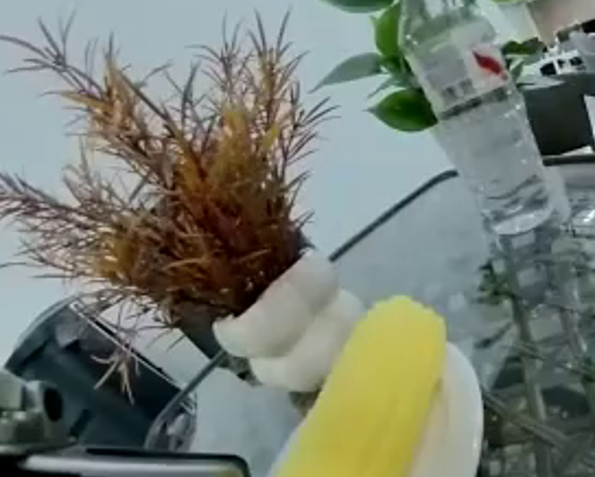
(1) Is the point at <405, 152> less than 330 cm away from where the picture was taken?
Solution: yes
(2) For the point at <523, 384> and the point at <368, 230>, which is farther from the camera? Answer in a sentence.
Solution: In terms of distance to the camera, between the point at <523, 384> and the point at <368, 230> the larger belongs to the point at <368, 230>.
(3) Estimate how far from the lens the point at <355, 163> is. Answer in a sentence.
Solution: Measured from the camera, the point at <355, 163> is 187.5 cm away.
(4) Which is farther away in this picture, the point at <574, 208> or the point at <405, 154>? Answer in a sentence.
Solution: In this photo, of the point at <574, 208> and the point at <405, 154>, the more distant one is the point at <405, 154>.
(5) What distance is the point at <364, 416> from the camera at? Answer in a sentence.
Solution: Along the camera's viewing axis, the point at <364, 416> is 12.2 cm out.
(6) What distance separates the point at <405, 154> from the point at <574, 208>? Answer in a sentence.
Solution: The actual distance between the point at <405, 154> and the point at <574, 208> is close to 183.0 cm.
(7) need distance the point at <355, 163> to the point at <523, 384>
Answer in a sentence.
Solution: The direct distance between the point at <355, 163> and the point at <523, 384> works out to 182.5 cm.
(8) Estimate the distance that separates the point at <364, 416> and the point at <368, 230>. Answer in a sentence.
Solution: The point at <368, 230> lies at a distance from the point at <364, 416> of about 43.8 cm.
